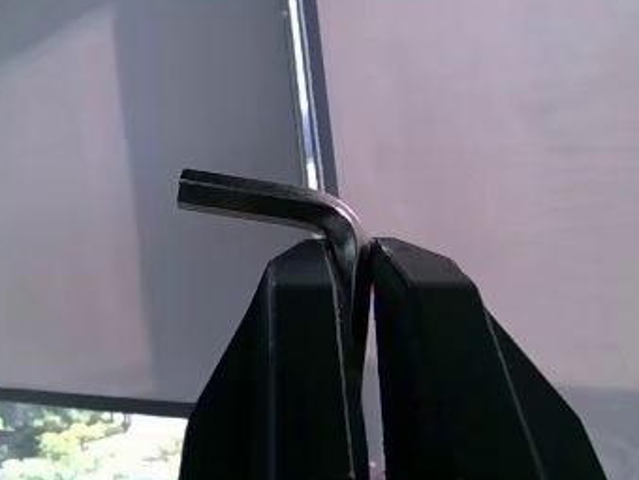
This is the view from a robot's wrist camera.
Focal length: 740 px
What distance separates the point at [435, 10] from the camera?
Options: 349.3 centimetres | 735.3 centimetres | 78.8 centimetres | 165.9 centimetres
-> 78.8 centimetres
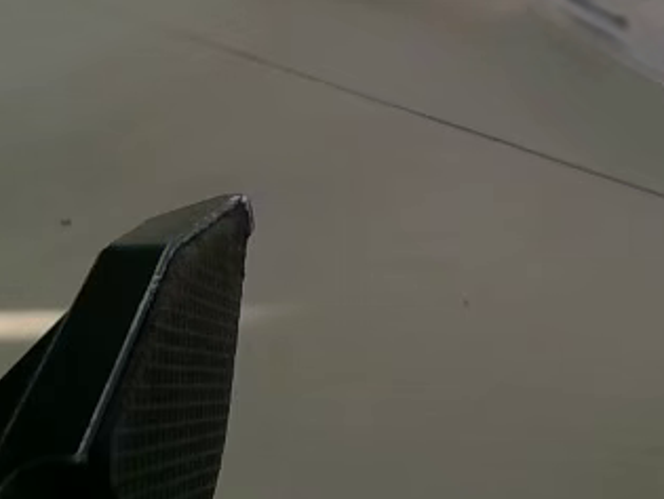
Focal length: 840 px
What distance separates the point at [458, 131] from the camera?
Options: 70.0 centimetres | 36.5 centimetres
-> 36.5 centimetres
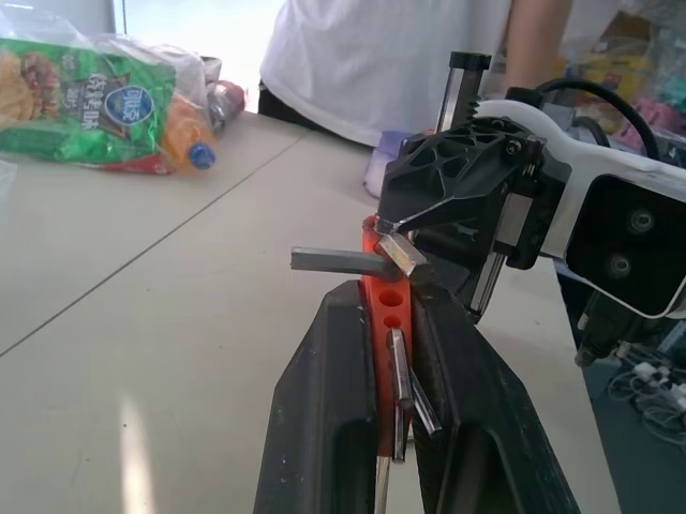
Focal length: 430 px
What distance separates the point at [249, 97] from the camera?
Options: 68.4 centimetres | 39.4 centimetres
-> 68.4 centimetres
